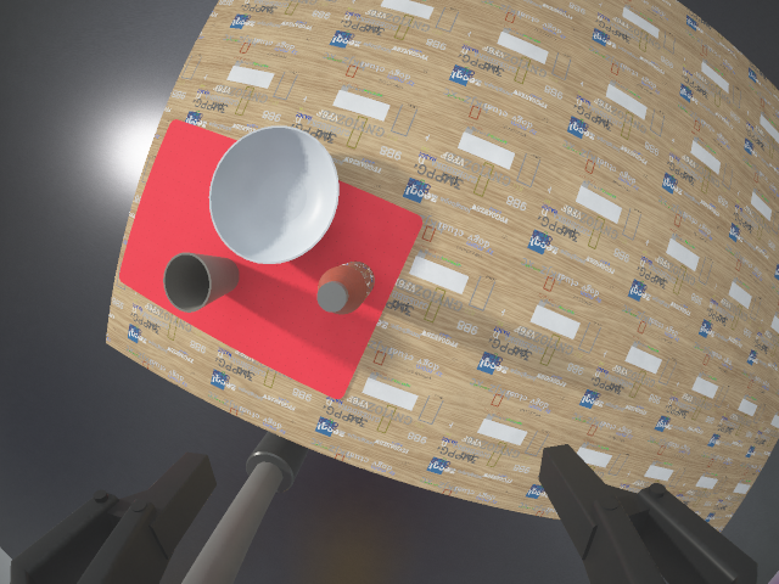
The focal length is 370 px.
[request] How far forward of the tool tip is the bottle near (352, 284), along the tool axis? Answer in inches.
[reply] 11.8 inches
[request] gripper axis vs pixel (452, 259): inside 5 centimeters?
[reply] no
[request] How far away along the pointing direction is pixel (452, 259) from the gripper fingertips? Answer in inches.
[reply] 17.3 inches
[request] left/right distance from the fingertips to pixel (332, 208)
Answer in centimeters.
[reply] left: 7.6 centimeters
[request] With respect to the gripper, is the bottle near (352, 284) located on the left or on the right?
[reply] left
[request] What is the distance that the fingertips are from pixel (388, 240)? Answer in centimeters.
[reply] 44.6 centimeters
